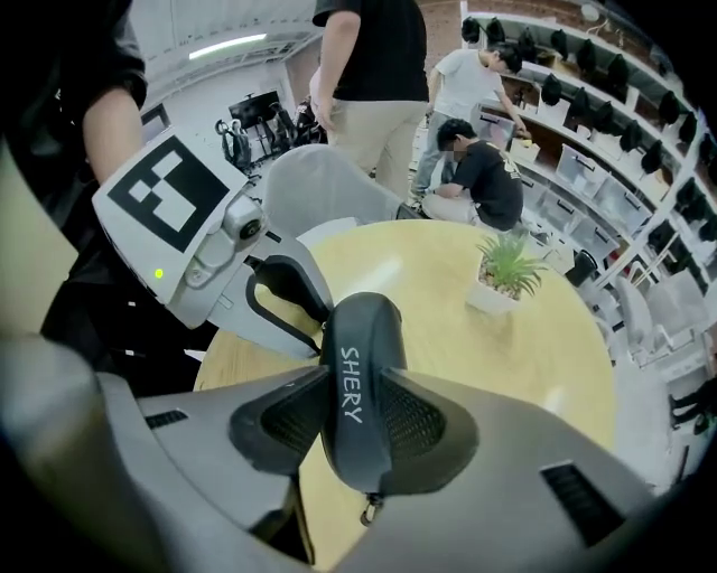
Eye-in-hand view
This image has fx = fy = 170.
Q: How much more distant from the viewpoint is the spot at <363, 247> than the spot at <226, 166>?
A: roughly 17.2 cm
Q: camera to the spot at <328, 178> distance pls
A: roughly 52.5 cm
Q: Depth ordering question: the spot at <245, 264> in front of the spot at <463, 338> relative to the camera? True or false?
A: true
